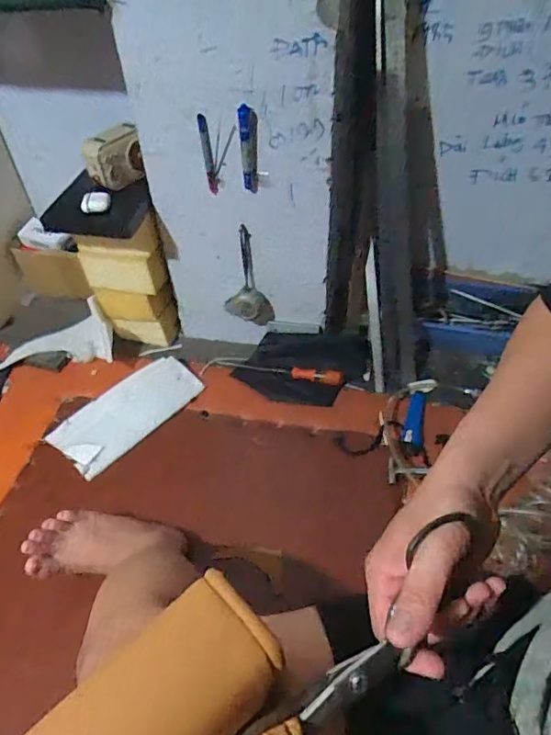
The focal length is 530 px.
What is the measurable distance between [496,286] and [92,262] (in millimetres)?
905

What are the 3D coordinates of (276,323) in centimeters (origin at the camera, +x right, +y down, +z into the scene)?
(0.3, -9.3, 112.6)

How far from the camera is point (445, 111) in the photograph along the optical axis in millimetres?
1068

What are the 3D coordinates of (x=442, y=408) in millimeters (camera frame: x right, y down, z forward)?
(332, 81, 1057)

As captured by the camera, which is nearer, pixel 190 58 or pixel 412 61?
pixel 190 58

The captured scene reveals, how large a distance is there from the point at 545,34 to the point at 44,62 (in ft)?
3.008

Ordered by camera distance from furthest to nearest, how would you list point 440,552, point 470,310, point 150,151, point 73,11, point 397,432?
1. point 470,310
2. point 397,432
3. point 150,151
4. point 73,11
5. point 440,552

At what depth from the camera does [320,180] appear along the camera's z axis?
924mm

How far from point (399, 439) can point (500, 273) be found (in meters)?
0.527

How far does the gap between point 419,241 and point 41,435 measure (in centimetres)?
89.5

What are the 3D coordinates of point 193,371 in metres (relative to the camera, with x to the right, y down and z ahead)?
(-0.173, 0.009, 1.117)

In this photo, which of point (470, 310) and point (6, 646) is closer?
point (6, 646)

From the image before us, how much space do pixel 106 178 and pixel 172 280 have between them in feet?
0.752

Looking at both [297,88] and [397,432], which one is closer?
[297,88]

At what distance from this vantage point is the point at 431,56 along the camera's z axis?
1.042m

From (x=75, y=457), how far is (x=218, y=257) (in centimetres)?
46.3

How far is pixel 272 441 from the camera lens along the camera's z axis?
1005mm

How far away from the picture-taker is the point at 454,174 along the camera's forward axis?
1116 millimetres

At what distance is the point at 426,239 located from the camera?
1.193 meters

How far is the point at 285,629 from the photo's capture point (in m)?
0.436

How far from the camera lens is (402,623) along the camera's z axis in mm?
318

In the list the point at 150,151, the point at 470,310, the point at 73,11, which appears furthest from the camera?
the point at 470,310

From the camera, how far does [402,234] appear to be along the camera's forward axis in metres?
1.180
